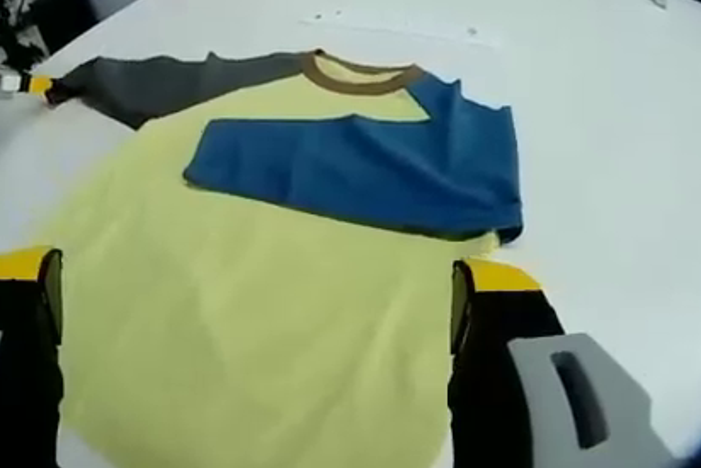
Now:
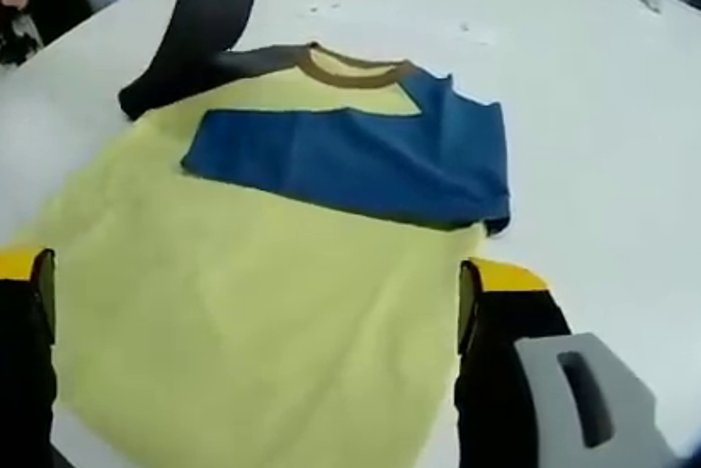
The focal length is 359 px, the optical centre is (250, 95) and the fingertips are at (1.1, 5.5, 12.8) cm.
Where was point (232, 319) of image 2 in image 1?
[236, 332]
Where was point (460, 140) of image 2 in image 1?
[470, 146]
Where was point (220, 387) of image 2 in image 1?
[224, 400]
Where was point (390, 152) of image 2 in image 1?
[398, 160]
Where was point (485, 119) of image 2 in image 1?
[496, 125]
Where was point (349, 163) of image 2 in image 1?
[356, 172]
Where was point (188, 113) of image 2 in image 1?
[190, 122]
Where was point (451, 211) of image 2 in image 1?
[462, 221]
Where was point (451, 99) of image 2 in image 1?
[460, 104]
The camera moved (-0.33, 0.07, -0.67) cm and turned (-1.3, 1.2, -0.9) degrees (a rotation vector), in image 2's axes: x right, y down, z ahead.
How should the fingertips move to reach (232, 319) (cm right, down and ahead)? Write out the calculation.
In image 1: (236, 332)
Lens distortion: too large to triangulate
Depth by eye: about 19.8 cm
Right of the camera: about -1.1 cm
Down from the camera: about 14.3 cm
From the fingertips = (right, down, depth) - fingertips = (-1.1, 14.3, 19.8) - (1.1, 5.5, 12.8) = (-2.2, 8.8, 7.0) cm
Between the fingers? no
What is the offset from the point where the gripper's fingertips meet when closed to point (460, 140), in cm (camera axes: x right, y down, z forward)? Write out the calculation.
In image 1: (470, 146)
Lens distortion: too large to triangulate
Depth by eye: about 27.1 cm
Right of the camera: about 18.2 cm
Down from the camera: about 3.9 cm
From the fingertips = (right, down, depth) - fingertips = (18.2, 3.9, 27.1) - (1.1, 5.5, 12.8) = (17.1, -1.6, 14.3) cm
Between the fingers? no
